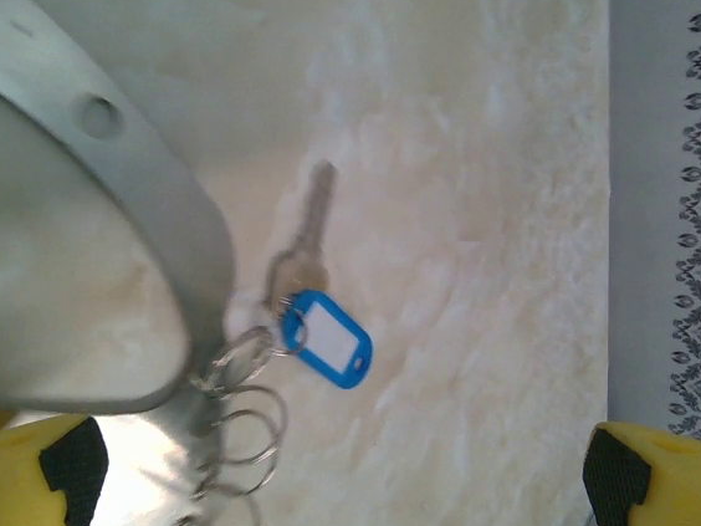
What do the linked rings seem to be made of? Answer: They seem to be made of shiny metal.
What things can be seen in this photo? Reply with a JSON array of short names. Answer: ["key", "blue tag", "metal rings", "curved grey object", "cream surface", "grey patterned strip", "yellow and black gripper fingers"]
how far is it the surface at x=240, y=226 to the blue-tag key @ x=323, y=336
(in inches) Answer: ~2.0 in
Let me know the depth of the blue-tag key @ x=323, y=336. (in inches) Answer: ~6.6 in
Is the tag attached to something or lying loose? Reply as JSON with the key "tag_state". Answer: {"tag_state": "attached"}
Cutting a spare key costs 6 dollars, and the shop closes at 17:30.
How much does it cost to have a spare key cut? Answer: It costs 6 dollars to have a spare key cut.
